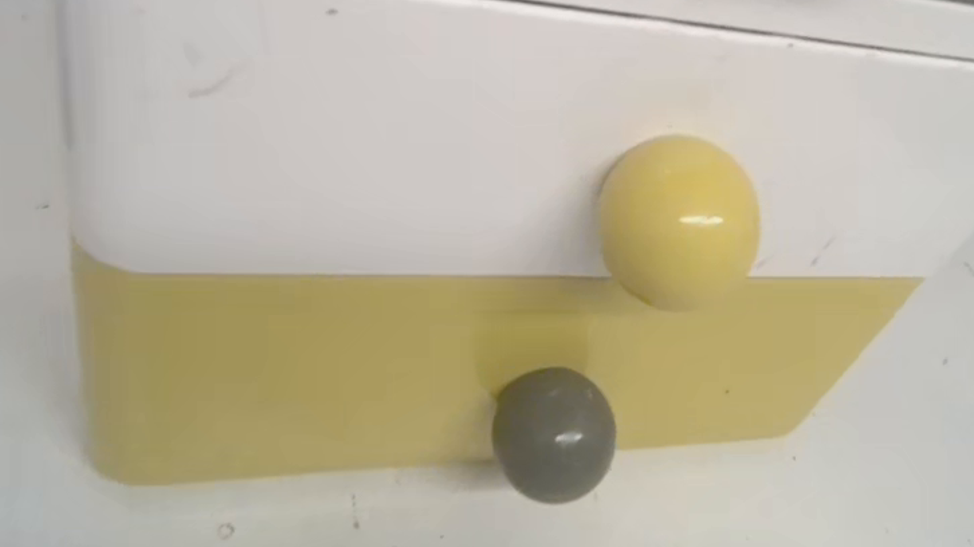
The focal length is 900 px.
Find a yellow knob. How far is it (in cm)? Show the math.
Pixel: (675, 196)
Edges: (599, 223), (758, 223)
Size in pixels = 758 - 599 = 159 px
Real size ~ 2.9 cm
Distance = focal length * real size / size in pixels = 900 * 2.9 / 159 = 16.4 cm
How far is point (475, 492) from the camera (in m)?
0.230
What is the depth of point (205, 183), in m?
0.142
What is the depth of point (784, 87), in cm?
16.6
